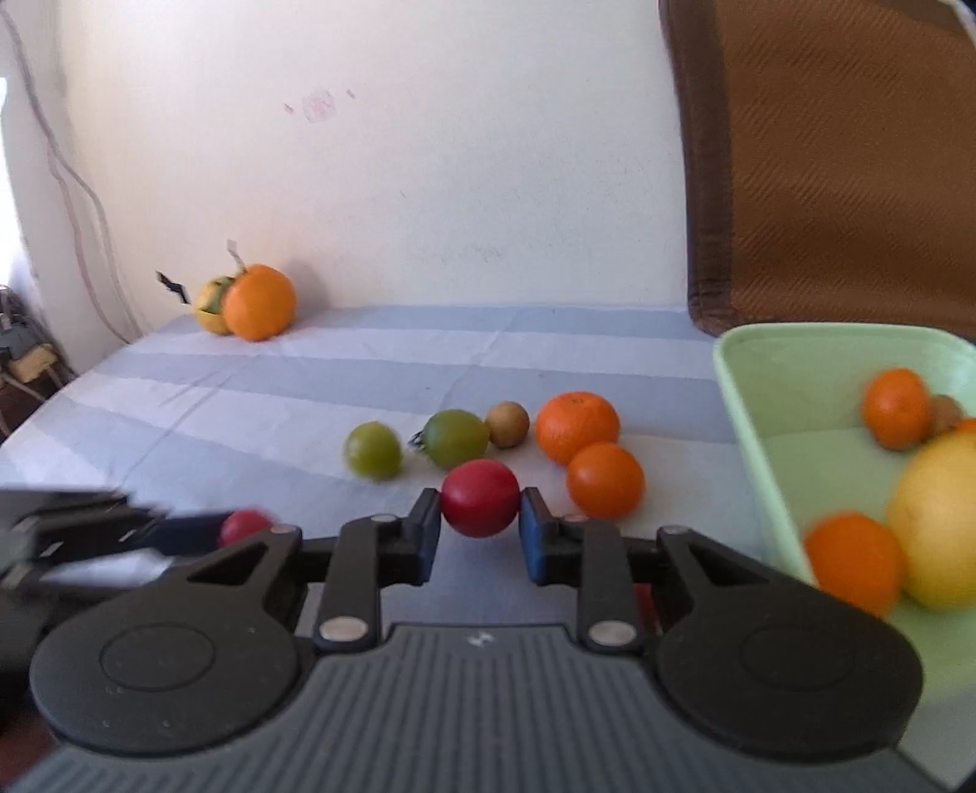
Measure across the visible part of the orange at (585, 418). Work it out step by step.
Real span ≈ 3.7 cm
Opposite edges: (537, 442), (612, 406)
Apparent span = sqrt((612 - 537)^2 + (442 - 406)^2) = 83 px
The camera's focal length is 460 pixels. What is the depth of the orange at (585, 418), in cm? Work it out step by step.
Depth = focal length * real span / apparent span = 460 * 3.7 / 83 = 20.5 cm
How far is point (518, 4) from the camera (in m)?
0.263
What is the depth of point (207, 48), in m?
0.344
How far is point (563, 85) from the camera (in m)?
0.295
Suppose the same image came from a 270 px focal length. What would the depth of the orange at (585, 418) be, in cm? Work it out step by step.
Depth = focal length * real span / apparent span = 270 * 3.7 / 83 = 12.0 cm
